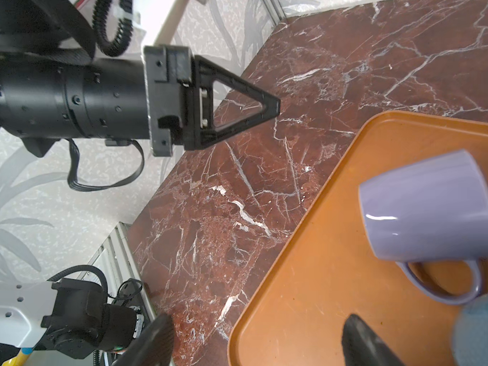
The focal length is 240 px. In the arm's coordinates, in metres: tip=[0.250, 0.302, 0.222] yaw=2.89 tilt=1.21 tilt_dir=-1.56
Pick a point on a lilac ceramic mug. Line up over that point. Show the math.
Lilac ceramic mug: pixel (429, 216)
Where the gripper would land: (373, 359)
Gap right in the picture ≈ 0.084 m
Gap up in the picture ≈ 0.082 m
Picture right, in the arm's axes = (cos(yaw), sin(yaw)) = (cos(2.89), sin(2.89)) = (-0.969, 0.249)
Picture up, in the arm's axes = (-sin(yaw), cos(yaw)) = (-0.249, -0.969)
Move = gap right × picture right + gap up × picture up = 0.084 × (-0.969, 0.249) + 0.082 × (-0.249, -0.969) = (-0.102, -0.059) m
New position = tip + move = (0.250, 0.302) + (-0.102, -0.059) = (0.148, 0.243) m
Length of the move = √((-0.102)² + (-0.059)²) = 0.118 m
Already lined up (within 0.02 m)? 0.118 ≥ 0.02, so no
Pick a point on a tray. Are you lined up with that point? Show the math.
Tray: pixel (326, 280)
Where the gripper would land: (373, 359)
Gap right in the picture ≈ -0.032 m
Gap up in the picture ≈ 0.074 m
Picture right, in the arm's axes = (cos(yaw), sin(yaw)) = (cos(2.89), sin(2.89)) = (-0.969, 0.249)
Picture up, in the arm's axes = (-sin(yaw), cos(yaw)) = (-0.249, -0.969)
Move = gap right × picture right + gap up × picture up = -0.032 × (-0.969, 0.249) + 0.074 × (-0.249, -0.969) = (0.013, -0.080) m
New position = tip + move = (0.250, 0.302) + (0.013, -0.080) = (0.263, 0.222) m
Length of the move = √(0.013² + (-0.080)²) = 0.081 m
Lined up (within 0.02 m)? 0.081 ≥ 0.02, so no
